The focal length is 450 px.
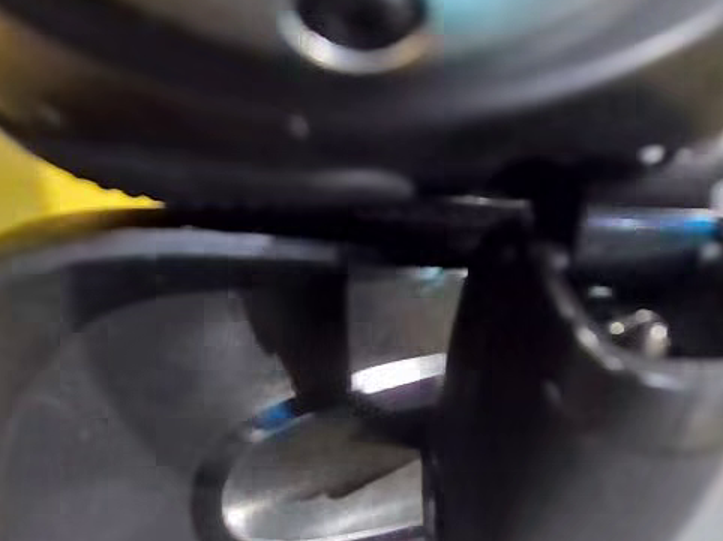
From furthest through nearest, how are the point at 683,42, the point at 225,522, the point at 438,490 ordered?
the point at 225,522
the point at 438,490
the point at 683,42

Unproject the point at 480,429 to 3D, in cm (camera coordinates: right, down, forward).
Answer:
(1.6, 2.1, 5.8)

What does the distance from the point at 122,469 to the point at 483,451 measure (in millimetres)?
73

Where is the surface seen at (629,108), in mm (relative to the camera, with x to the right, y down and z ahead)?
(28, -17, 49)

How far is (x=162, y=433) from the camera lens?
0.288 ft

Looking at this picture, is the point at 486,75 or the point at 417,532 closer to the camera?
the point at 486,75

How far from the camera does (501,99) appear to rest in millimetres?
49

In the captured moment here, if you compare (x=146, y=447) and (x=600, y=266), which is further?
(x=146, y=447)

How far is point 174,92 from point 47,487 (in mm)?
78

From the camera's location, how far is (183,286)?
7.6 centimetres

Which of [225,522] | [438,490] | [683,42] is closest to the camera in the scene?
[683,42]

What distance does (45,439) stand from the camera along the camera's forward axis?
0.08 meters

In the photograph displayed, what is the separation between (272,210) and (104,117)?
0.070 feet

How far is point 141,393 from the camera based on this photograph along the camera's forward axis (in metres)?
0.08

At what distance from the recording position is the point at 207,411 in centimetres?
8.9

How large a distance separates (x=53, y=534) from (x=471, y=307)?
9.1 cm

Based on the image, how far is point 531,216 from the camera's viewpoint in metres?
0.06

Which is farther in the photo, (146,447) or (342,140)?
(146,447)

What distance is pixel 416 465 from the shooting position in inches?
4.15

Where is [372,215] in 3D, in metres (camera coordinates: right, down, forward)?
(0.002, -0.007, 0.064)

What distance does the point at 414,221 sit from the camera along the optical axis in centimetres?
6.5

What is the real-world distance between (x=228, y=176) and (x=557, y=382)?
44mm
